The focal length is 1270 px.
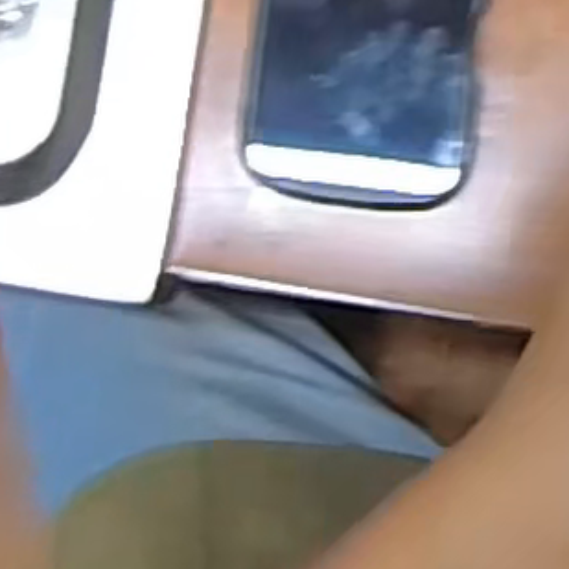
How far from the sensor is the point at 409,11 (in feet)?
1.42

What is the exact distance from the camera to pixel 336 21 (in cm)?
43.6

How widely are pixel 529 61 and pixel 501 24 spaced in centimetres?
1.6

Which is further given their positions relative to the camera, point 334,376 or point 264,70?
point 334,376

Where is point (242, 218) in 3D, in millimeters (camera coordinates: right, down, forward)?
(-15, -24, 453)

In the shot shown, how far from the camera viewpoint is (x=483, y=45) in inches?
17.46

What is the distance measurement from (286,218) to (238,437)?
0.19m

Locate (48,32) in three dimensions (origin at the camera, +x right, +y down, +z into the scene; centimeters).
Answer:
(-8.7, -9.3, 46.7)

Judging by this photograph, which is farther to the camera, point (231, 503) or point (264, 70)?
point (231, 503)

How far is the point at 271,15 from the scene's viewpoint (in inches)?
17.34

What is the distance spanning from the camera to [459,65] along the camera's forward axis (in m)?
0.44

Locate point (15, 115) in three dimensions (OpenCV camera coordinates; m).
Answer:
(-0.099, -0.062, 0.468)

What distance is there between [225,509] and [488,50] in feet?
0.89

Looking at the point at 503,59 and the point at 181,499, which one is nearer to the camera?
the point at 503,59

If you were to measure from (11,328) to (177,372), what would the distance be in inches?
4.37

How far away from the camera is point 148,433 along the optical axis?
635 mm

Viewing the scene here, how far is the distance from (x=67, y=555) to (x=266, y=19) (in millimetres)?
327

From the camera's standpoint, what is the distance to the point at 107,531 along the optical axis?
2.050 feet

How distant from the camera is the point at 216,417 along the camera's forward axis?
62.3 cm

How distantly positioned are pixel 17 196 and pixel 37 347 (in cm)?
22.6

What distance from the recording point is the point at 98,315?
65.8 centimetres
